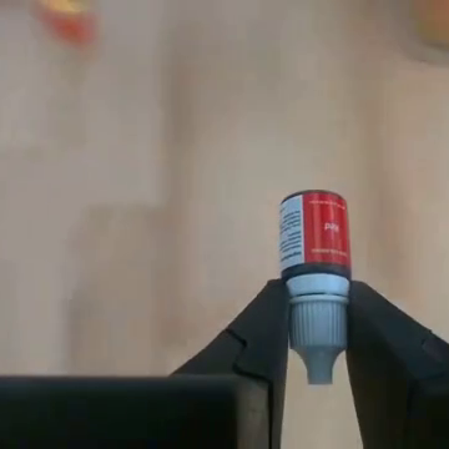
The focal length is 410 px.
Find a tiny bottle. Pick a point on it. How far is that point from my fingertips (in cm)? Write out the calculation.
Where the fingertips would meet: pixel (323, 295), depth ≈ 10.9 cm
Tiny bottle: pixel (316, 237), depth ≈ 10.1 cm
Ahead = object depth − fingertip depth = 10.1 − 10.9 = -0.8 cm
Right of the fingertips ≈ -0.3 cm
Down from the fingertips ≈ -1.6 cm
Distance = √(ahead² + right² + down²) = √((-0.8)² + (-0.3)² + (-1.6)²) = 1.8 cm
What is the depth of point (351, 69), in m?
0.265
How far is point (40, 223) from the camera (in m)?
0.214
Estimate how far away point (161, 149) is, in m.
0.234
